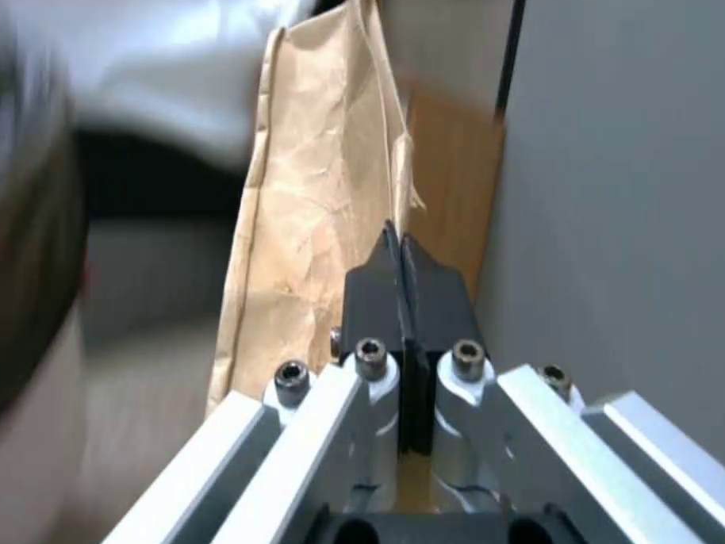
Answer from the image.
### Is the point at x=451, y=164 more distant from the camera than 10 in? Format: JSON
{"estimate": true}

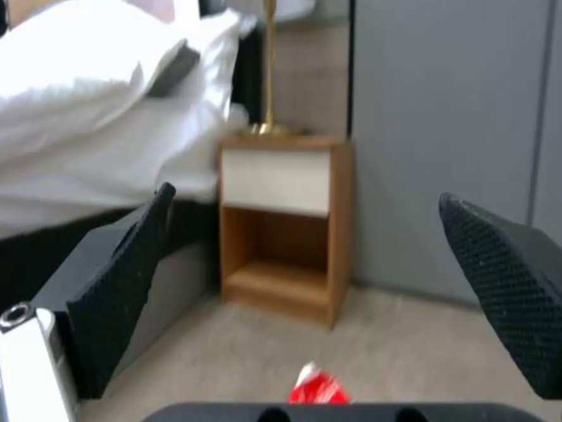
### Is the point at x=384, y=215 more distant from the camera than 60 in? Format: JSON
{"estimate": false}

